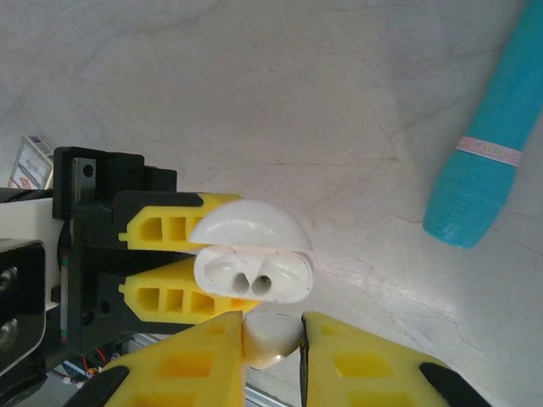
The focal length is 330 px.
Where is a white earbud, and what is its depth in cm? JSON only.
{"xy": [271, 341], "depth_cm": 7.9}
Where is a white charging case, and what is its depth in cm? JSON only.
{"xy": [254, 276], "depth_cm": 13.1}
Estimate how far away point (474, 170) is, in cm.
20.7
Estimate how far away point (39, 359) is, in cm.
40.0
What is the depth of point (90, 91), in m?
0.375
